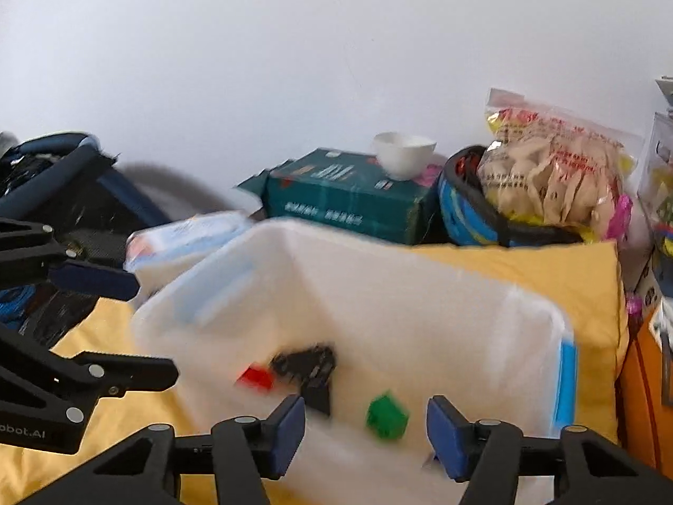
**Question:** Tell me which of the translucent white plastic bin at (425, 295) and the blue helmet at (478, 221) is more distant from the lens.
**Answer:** The blue helmet.

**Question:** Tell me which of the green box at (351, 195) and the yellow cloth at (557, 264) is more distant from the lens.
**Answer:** The green box.

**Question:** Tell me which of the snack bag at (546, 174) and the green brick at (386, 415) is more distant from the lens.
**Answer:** The snack bag.

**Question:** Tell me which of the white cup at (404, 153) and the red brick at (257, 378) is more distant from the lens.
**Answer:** The white cup.

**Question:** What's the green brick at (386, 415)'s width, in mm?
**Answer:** Around 39mm.

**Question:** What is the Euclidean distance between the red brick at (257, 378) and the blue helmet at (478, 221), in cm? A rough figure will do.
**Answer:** Around 34cm.

